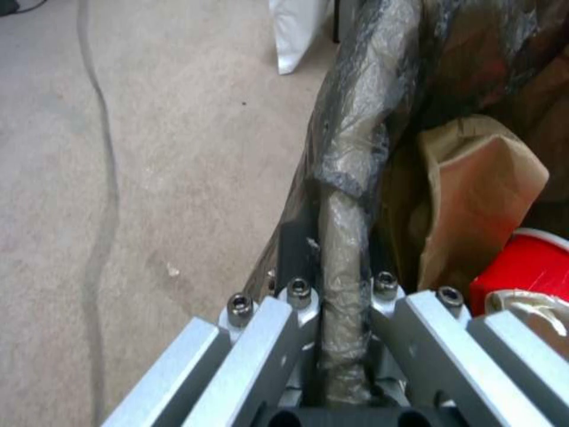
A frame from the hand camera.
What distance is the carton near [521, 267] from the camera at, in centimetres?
17.4 centimetres
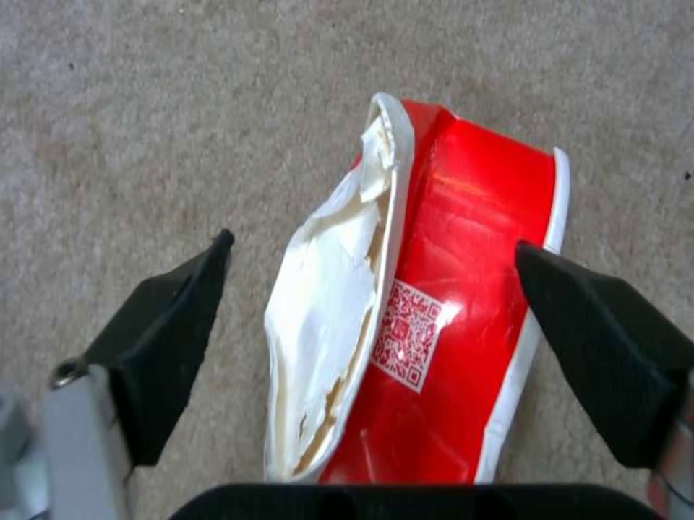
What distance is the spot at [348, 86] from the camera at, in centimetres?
18.4 centimetres
